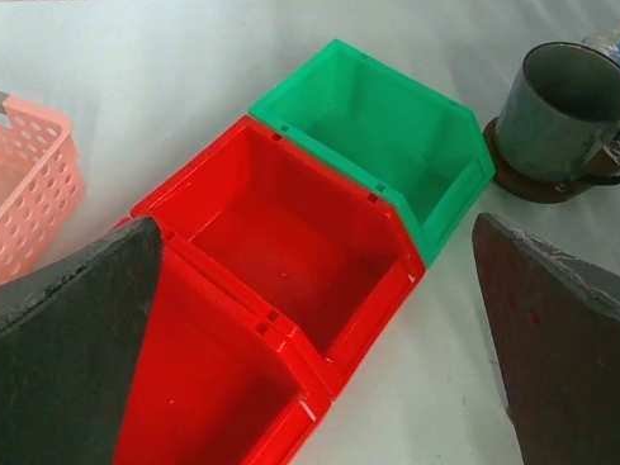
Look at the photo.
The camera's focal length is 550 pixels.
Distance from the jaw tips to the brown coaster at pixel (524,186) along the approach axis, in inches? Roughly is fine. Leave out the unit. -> 8
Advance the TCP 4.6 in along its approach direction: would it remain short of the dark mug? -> Yes.
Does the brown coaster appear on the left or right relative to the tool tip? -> right
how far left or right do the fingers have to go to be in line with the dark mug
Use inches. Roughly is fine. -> 9 right
